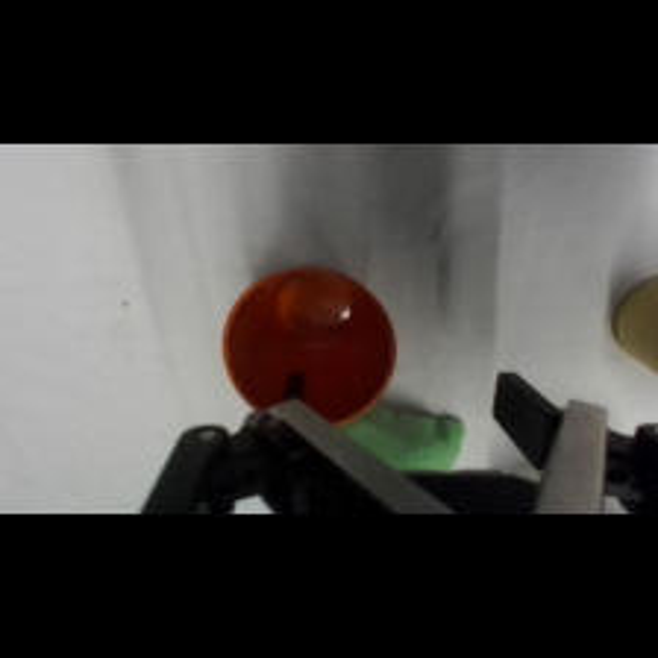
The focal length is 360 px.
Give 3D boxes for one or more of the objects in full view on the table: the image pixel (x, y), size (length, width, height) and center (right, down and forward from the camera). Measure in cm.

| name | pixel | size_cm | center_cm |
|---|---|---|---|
| orange bowl | [318, 333] | [8.0, 6.6, 7.5] | [-0.9, 0.3, 20.5] |

